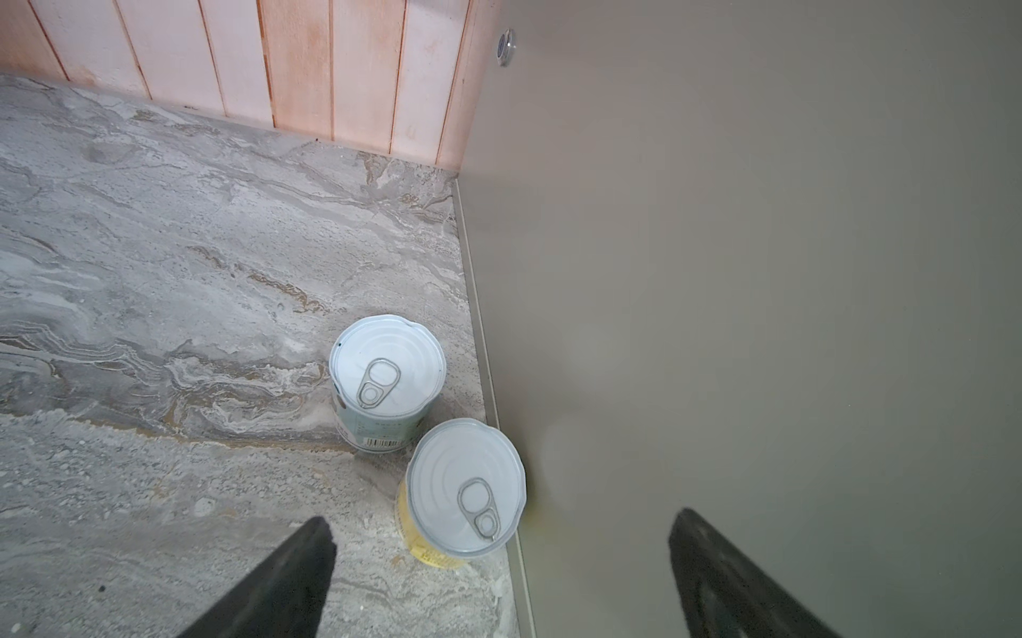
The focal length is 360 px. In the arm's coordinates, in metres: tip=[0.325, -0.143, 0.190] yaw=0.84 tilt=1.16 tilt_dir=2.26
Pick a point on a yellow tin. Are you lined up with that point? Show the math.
Yellow tin: at (464, 485)
Where the gripper would land if lowered vertically: (406, 593)
Gap right in the picture: about 0.020 m
Gap up in the picture: about 0.047 m
Picture right, in the arm's axes = (cos(yaw), sin(yaw)) = (cos(0.84), sin(0.84)) = (0.667, 0.745)
Picture up, in the arm's axes = (-sin(yaw), cos(yaw)) = (-0.745, 0.667)
Move = gap right * picture right + gap up * picture up = 0.020 * (0.667, 0.745) + 0.047 * (-0.745, 0.667) = (-0.022, 0.046) m
Goal = tip + move = (0.325, -0.143) + (-0.022, 0.046) = (0.303, -0.097) m
Length of the move = sqrt((-0.022)^2 + 0.046^2) = 0.051 m
Lined up (within 0.02 m)? 0.051 >= 0.02, so no
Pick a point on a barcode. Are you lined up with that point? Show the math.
Barcode: at (384, 443)
Where the gripper would land if lowered vertically: (406, 593)
Gap right in the picture: about -0.031 m
Gap up in the picture: about 0.081 m
Picture right, in the arm's axes = (cos(yaw), sin(yaw)) = (cos(0.84), sin(0.84)) = (0.667, 0.745)
Picture up, in the arm's axes = (-sin(yaw), cos(yaw)) = (-0.745, 0.667)
Move = gap right * picture right + gap up * picture up = -0.031 * (0.667, 0.745) + 0.081 * (-0.745, 0.667) = (-0.081, 0.031) m
Goal = tip + move = (0.325, -0.143) + (-0.081, 0.031) = (0.244, -0.112) m
Length of the move = sqrt((-0.081)^2 + 0.031^2) = 0.087 m
Lined up (within 0.02 m)? 0.087 >= 0.02, so no
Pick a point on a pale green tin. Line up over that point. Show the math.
Pale green tin: at (387, 375)
Where the gripper would land if lowered vertically: (406, 593)
Gap right in the picture: about -0.037 m
Gap up in the picture: about 0.107 m
Picture right, in the arm's axes = (cos(yaw), sin(yaw)) = (cos(0.84), sin(0.84)) = (0.667, 0.745)
Picture up, in the arm's axes = (-sin(yaw), cos(yaw)) = (-0.745, 0.667)
Move = gap right * picture right + gap up * picture up = -0.037 * (0.667, 0.745) + 0.107 * (-0.745, 0.667) = (-0.104, 0.044) m
Goal = tip + move = (0.325, -0.143) + (-0.104, 0.044) = (0.221, -0.099) m
Length of the move = sqrt((-0.104)^2 + 0.044^2) = 0.113 m
Already lined up (within 0.02 m)? 0.113 >= 0.02, so no
